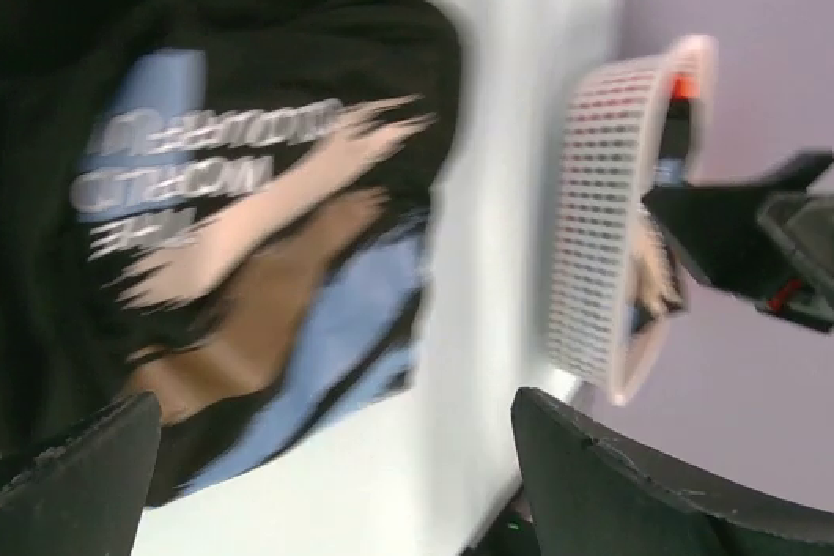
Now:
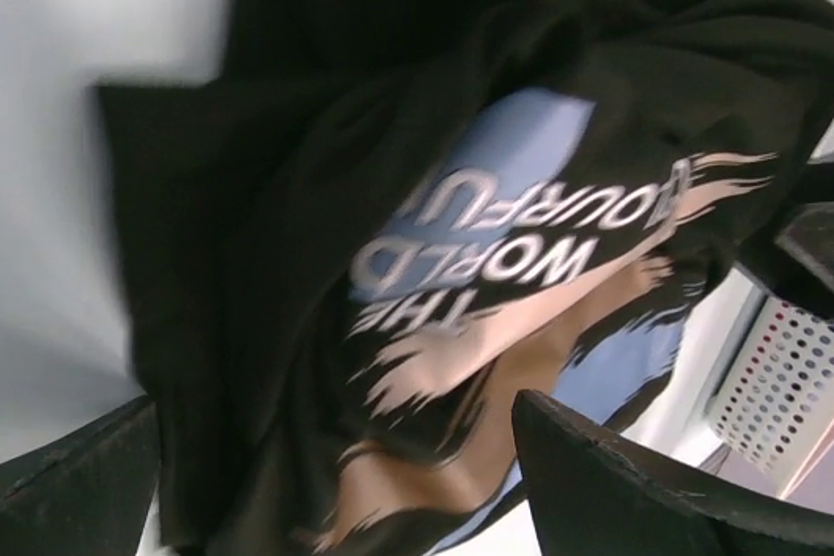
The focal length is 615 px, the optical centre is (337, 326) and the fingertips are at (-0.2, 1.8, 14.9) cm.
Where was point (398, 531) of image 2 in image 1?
[211, 421]
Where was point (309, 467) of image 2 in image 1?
[97, 363]
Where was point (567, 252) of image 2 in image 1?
[252, 168]
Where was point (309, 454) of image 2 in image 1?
[93, 352]
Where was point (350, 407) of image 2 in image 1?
[113, 309]
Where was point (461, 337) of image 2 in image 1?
[194, 247]
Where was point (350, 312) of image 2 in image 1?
[83, 233]
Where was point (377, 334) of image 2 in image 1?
[120, 253]
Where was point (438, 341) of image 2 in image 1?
[178, 253]
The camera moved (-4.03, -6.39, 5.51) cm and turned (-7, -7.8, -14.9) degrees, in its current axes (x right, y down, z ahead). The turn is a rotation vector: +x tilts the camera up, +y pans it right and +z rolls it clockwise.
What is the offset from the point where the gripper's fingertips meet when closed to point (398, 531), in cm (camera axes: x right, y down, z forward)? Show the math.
Match in image 1: (211, 421)
Lens distortion: small
Corrected for the turn = (211, 421) rotated by (7, 7.8, 14.9) degrees = (286, 321)
Shift in y = 321 − 531 = -210 px
Pixels from centre = 321 − 326 = -5 px
Depth = (focal length × move down − pixels from centre × move ahead) ÷ shift = (615 × (-6.39) − (-5) × 5.51) ÷ (-210) = (-3929.85 − (-27.55)) ÷ (-210) = -3902.3 ÷ (-210) = 18.6 cm
Right of the camera = (x − centre x) × depth ÷ focal length = (398 − 337) × 18.6 ÷ 615 = 1.8 cm
Down from the camera = (y − centre y) × depth ÷ focal length = (531 − 326) × 18.6 ÷ 615 = 6.2 cm
From the fingertips = (right, down, depth) − fingertips = (1.8, 6.2, 18.6) − (-0.2, 1.8, 14.9) = (2.0, 4.4, 3.7) cm
Would closing now pinch that exact spot? no
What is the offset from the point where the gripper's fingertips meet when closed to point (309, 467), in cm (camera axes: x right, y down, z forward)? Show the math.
Match in image 1: (97, 363)
Lens distortion: small
Corrected for the turn = (97, 363) rotated by (7, 7.8, 14.9) degrees = (195, 238)
Shift in y = 238 − 467 = -229 px
Pixels from centre = 238 − 326 = -88 px
Depth = (focal length × move down − pixels from centre × move ahead) ÷ shift = (615 × (-6.39) − (-88) × 5.51) ÷ (-229) = (-3929.85 − (-484.88)) ÷ (-229) = -3444.97 ÷ (-229) = 15.0 cm
Right of the camera = (x − centre x) × depth ÷ focal length = (309 − 337) × 15.0 ÷ 615 = -0.7 cm
Down from the camera = (y − centre y) × depth ÷ focal length = (467 − 326) × 15.0 ÷ 615 = 3.4 cm
From the fingertips = (right, down, depth) − fingertips = (-0.7, 3.4, 15.0) − (-0.2, 1.8, 14.9) = (-0.5, 1.6, 0.1) cm
Would closing now pinch that exact spot? maybe
